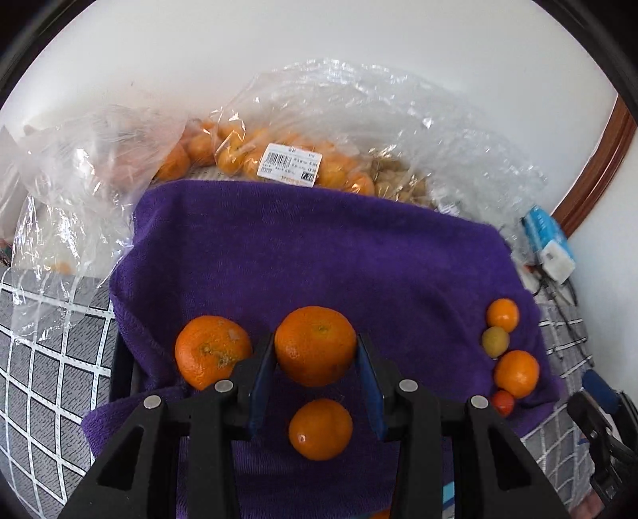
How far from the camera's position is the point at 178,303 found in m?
0.136

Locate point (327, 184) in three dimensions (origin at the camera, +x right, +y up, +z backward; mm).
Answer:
(11, 90, -225)

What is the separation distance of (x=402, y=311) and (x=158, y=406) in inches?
6.40

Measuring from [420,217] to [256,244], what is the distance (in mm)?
143

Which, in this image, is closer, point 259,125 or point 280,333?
point 280,333

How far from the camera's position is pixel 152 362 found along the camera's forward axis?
0.328 ft

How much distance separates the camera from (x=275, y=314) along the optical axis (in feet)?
0.498

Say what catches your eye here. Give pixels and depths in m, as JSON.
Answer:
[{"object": "large orange", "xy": [315, 345], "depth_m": 0.100}]

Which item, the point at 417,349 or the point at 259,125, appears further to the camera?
the point at 259,125

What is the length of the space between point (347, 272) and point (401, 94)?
0.200 m

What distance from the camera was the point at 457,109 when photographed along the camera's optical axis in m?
0.224

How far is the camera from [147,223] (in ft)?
0.427

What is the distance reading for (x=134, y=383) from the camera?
3.58 inches

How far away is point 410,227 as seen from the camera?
206mm

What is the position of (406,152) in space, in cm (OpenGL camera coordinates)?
(10.5, 14.4, -24.2)

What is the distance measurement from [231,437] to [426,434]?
0.194 feet

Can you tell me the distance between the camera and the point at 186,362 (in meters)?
0.099

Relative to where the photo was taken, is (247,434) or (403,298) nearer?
(247,434)
